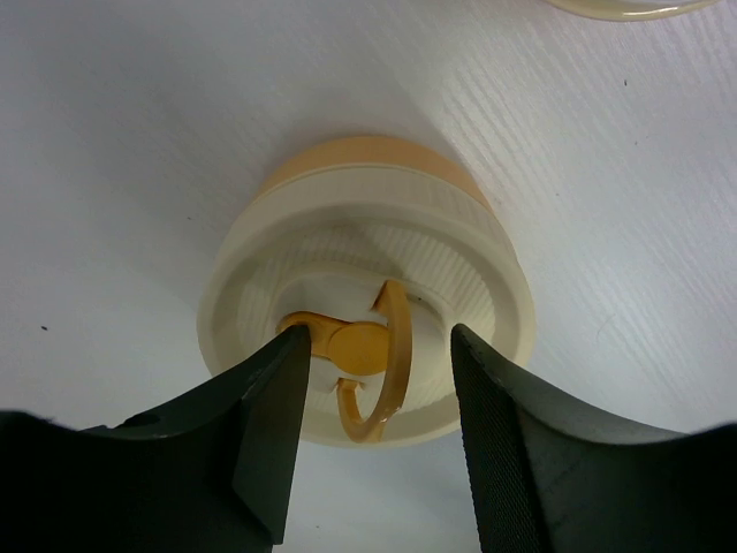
Q1. what depth is point (622, 235) at
A1. about 200mm

Q2. Taking the cream round lid at (346, 219) as the closer one, how much farther is point (487, 125)?
A2. about 39mm

Q3. Can you estimate how far the cream round lid at (346, 219) is from point (127, 466)?
A3. about 96mm

Q4. How much more remote from the camera is point (335, 345) than point (127, 466)?
A4. about 108mm

Q5. Is point (515, 40) at a shallower depth than point (92, 358)? (Y/N)
A5. Y

Q6. what depth is point (439, 44) at
A6. about 158mm

Q7. distance from point (622, 235) to point (515, 40)?
A7. about 99mm

